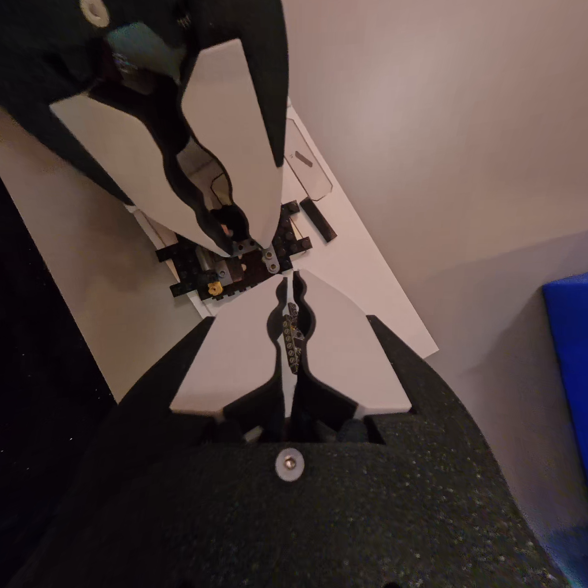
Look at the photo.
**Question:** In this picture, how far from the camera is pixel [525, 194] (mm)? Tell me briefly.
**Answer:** Around 164 mm.

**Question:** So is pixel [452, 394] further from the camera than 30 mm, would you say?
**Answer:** yes

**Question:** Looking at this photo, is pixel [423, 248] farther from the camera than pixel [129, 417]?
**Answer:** yes

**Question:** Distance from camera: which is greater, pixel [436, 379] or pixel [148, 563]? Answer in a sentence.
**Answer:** I think pixel [436, 379].

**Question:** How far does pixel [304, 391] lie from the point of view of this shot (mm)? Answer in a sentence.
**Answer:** It's about 77 mm away.

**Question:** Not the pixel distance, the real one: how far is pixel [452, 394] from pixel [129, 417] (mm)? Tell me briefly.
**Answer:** roughly 84 mm

